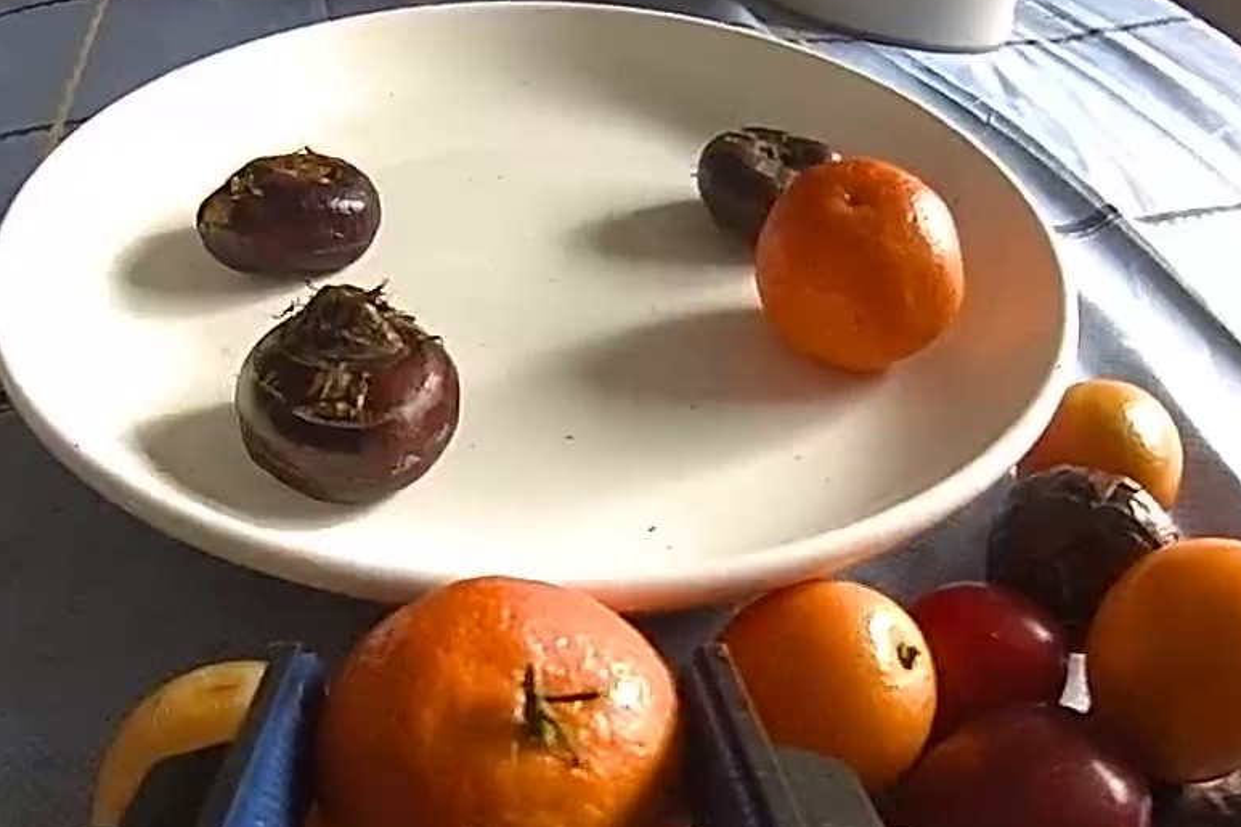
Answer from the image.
With the photo rotated by one half turn, is the big orange at 496,737 to the right or left of the small dark fruit at 291,215?
=> left
In a depth map from this camera where larger values mean farther, would the big orange at 496,737 have a smaller value than the small dark fruit at 291,215?
=> yes
If this camera image were flipped horizontally once, which side of the big orange at 496,737 would the small dark fruit at 291,215 be on: left or right?
=> right
Does the big orange at 496,737 fail to be farther from the camera than the small dark fruit at 291,215?
=> yes
